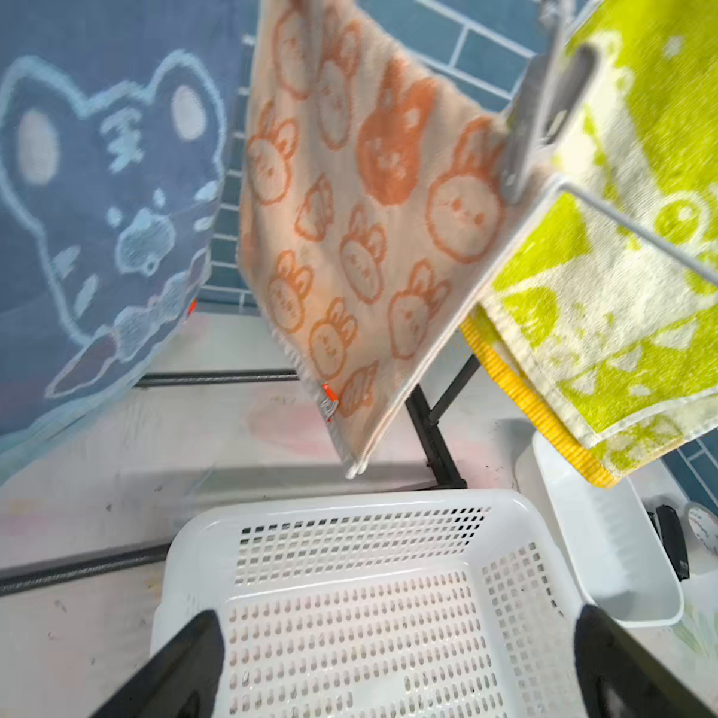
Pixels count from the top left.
Shift the hand to face the orange bunny towel at pixel (381, 228): how much over and up or down in centimeters?
Left: 1 centimetre, up: 5 centimetres.

how far forward must the claw go to be level with the yellow-green towel at pixel (624, 352)
Answer in centimeters.
19 centimetres.

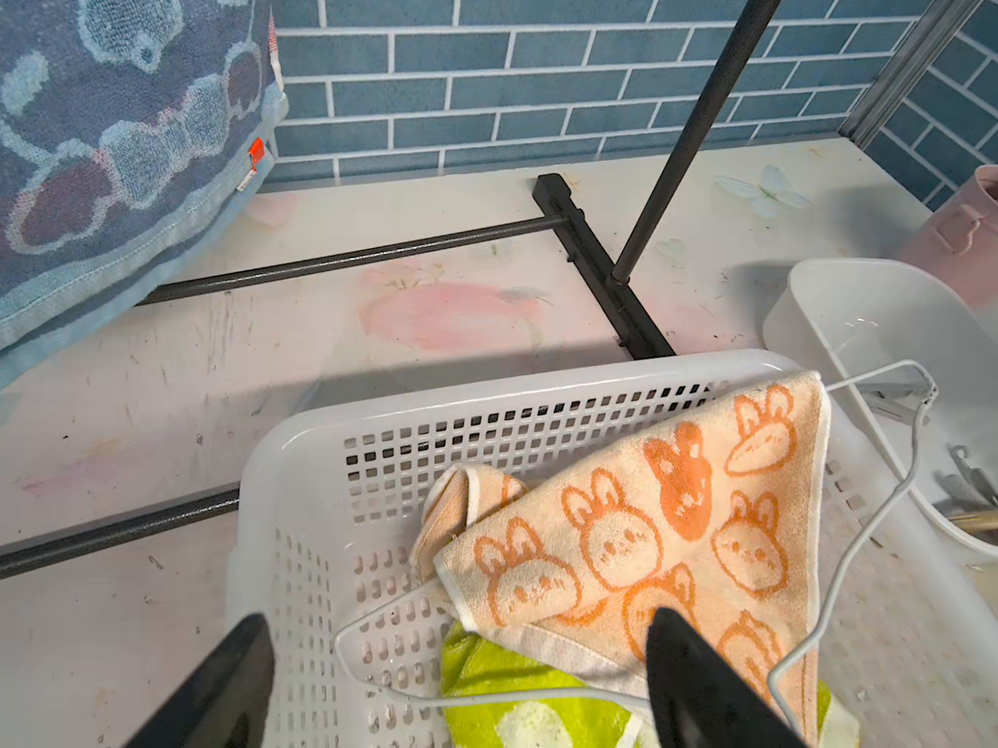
Shift the hand to face the basket at pixel (923, 668): how much over and up or down in centimeters?
Right: 23 centimetres, down: 17 centimetres.

how far forward must the claw go to be level with the basket at pixel (923, 668)
Answer in centimeters.
9 centimetres.

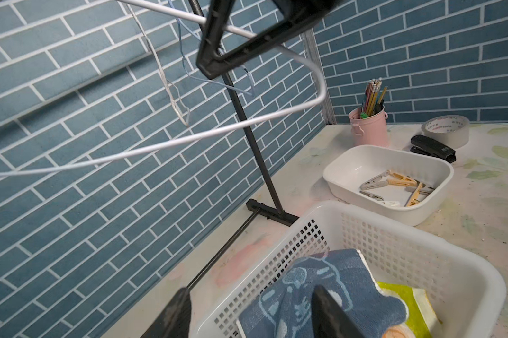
Shift the hand to face the blue towel at pixel (275, 319): how much over and up or down in centimeters?
Right: 4 centimetres, down: 23 centimetres.

how far forward must the claw go to be level with the basket at pixel (410, 257)
Answer in centimeters.
16 centimetres.

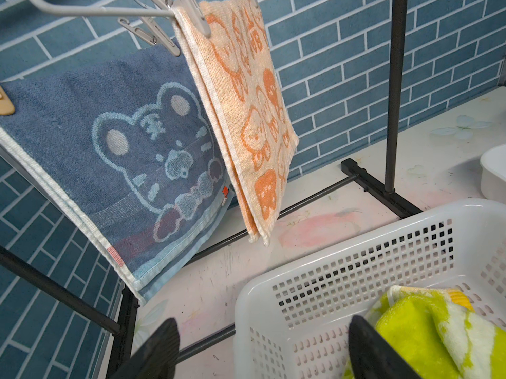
Shift the hand to face the yellow-green towel at pixel (450, 344): how much over and up or down in centimeters?
Right: 19 centimetres, down: 14 centimetres.

how far forward must the claw go to be level with the orange bunny towel at pixel (228, 60)
Answer in centimeters.
18 centimetres.

